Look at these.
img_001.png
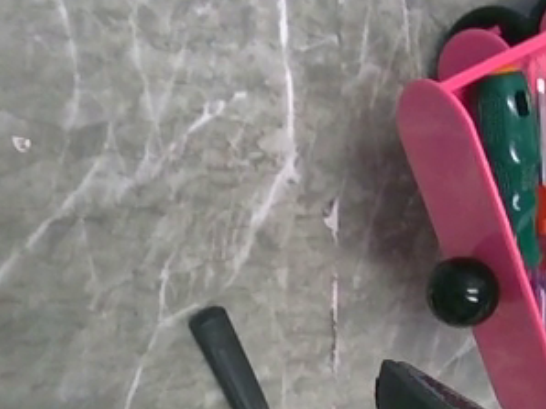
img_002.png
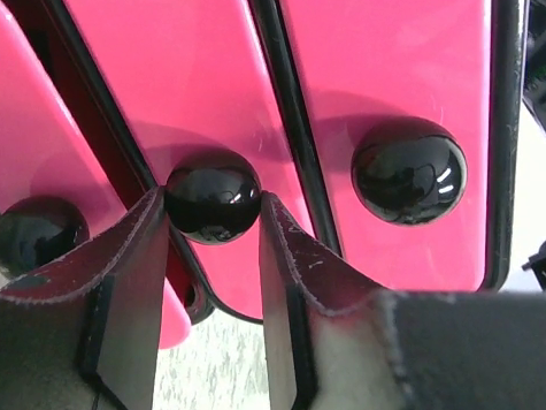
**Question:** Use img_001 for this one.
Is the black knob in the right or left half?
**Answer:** right

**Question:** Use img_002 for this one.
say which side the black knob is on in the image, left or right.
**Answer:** right

